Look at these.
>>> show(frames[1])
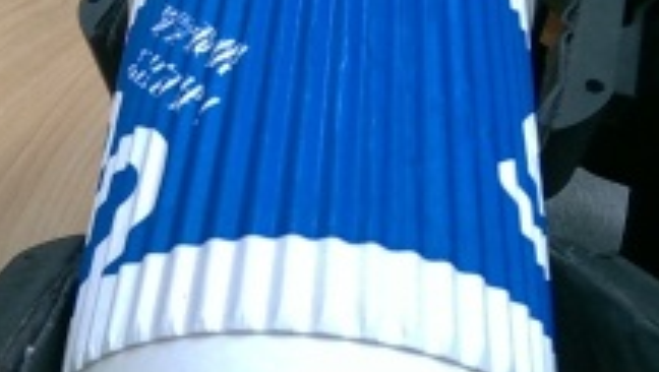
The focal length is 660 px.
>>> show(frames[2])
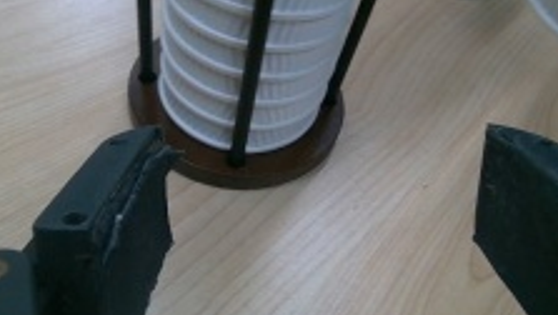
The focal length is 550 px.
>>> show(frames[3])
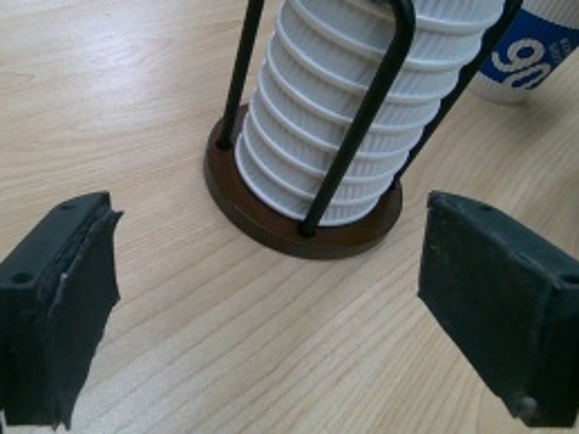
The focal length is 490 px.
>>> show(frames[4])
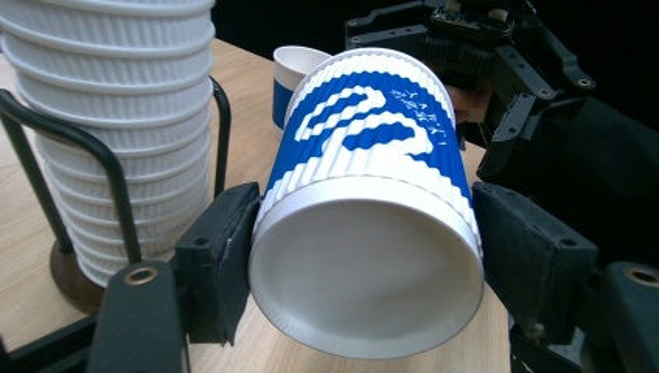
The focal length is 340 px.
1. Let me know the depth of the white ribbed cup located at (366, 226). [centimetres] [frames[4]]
The distance from the camera to the white ribbed cup located at (366, 226) is 6.9 cm.
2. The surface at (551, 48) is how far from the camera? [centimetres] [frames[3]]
The surface at (551, 48) is at a depth of 35.5 cm.
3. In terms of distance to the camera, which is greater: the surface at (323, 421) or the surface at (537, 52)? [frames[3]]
For the surface at (323, 421) versus the surface at (537, 52), the deeper object is the surface at (537, 52).
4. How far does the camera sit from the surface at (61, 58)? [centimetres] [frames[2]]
Seen from the camera, the surface at (61, 58) lies at a depth of 27.5 cm.
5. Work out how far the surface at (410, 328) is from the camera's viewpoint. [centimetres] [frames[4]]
From where the picture was taken, the surface at (410, 328) is about 8.3 cm away.
